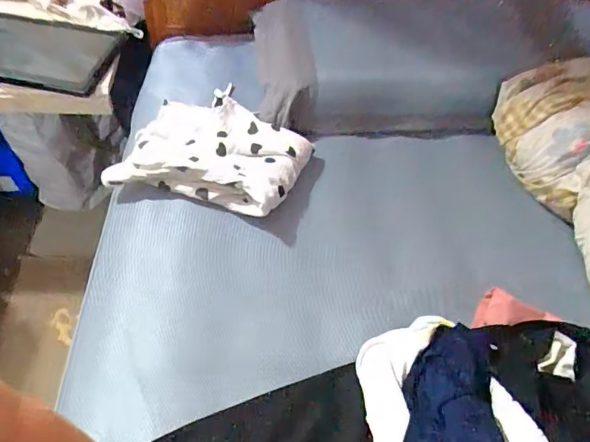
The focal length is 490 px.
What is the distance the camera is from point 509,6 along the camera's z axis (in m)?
0.90

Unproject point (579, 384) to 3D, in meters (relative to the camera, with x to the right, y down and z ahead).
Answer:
(0.347, 0.199, 0.597)

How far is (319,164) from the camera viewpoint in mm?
872

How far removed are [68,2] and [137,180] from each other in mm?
581

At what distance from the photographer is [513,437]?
51.9 centimetres

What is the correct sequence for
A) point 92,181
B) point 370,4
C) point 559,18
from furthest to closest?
point 92,181, point 370,4, point 559,18

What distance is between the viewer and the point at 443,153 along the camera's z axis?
2.971ft

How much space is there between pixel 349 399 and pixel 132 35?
93.1 centimetres

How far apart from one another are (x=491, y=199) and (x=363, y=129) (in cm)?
27.8

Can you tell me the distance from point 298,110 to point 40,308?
87.1 cm

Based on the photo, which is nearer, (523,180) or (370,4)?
(523,180)

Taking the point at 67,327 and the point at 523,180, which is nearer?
the point at 523,180

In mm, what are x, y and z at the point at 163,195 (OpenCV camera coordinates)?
(-219, -42, 809)

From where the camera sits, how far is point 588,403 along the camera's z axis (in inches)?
22.87

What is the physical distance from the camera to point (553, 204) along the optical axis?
80.7 cm

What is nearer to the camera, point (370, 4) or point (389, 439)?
point (389, 439)

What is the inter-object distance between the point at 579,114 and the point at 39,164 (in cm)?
112.5

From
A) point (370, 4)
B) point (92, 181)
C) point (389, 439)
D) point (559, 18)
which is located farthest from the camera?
point (92, 181)

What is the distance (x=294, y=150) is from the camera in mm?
837

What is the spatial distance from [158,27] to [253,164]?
562 mm

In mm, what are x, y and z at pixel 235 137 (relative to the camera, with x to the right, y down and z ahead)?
(-104, -146, 852)

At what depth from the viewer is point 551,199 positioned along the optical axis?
80.6 centimetres

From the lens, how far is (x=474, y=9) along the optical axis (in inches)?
35.97
